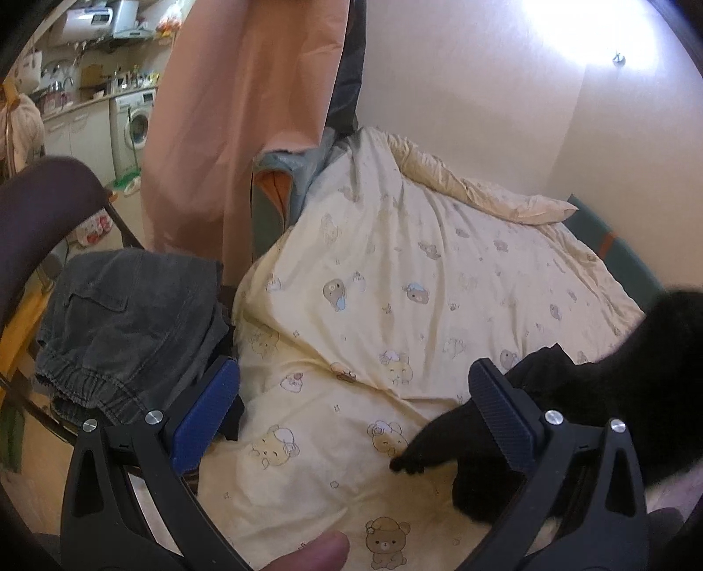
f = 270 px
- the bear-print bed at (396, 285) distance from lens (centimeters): 52.4
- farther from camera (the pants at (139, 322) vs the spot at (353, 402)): spot at (353, 402)
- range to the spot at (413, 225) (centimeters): 73.0
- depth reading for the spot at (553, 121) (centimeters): 121.3
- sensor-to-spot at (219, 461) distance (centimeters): 24.0
